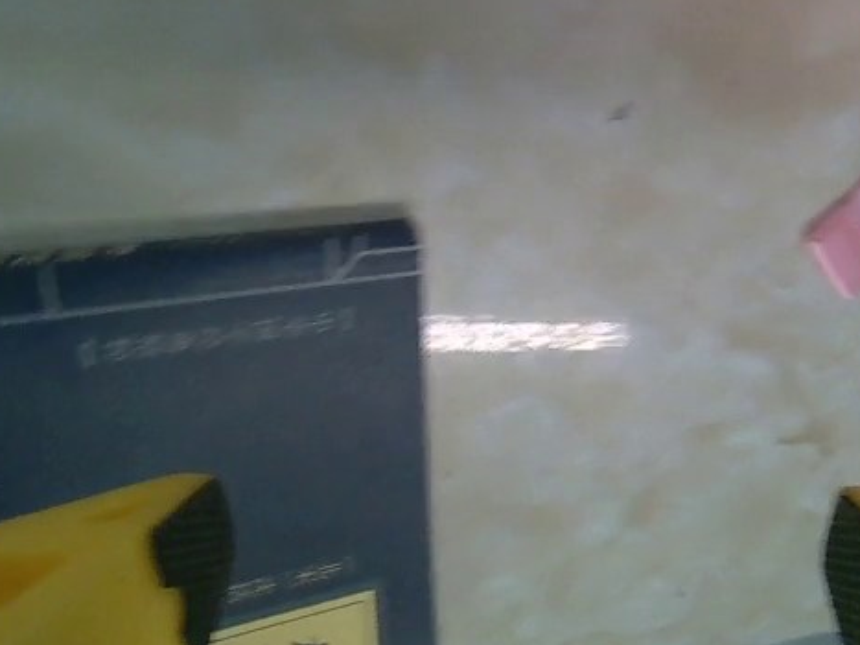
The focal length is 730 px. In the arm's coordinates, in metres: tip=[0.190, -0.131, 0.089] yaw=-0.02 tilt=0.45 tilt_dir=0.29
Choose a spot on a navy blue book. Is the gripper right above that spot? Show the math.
Navy blue book: pixel (185, 358)
Going straight down, the gripper lands at: (388, 319)
Gap right in the image: about -0.040 m
Gap up in the image: about -0.002 m
Image right, in the arm's axes = (cos(yaw), sin(yaw)) = (cos(-0.02), sin(-0.02)) = (1.000, -0.020)
Image up, in the arm's axes = (-sin(yaw), cos(yaw)) = (0.020, 1.000)
Move = gap right * image right + gap up * image up = -0.040 * (1.000, -0.020) + (-0.002) * (0.020, 1.000) = (-0.040, -0.001) m
New position = tip + move = (0.190, -0.131) + (-0.040, -0.001) = (0.150, -0.132) m
Distance to move = sqrt((-0.040)^2 + (-0.001)^2) = 0.040 m
Lined up (within 0.02 m)? 0.040 >= 0.02, so no
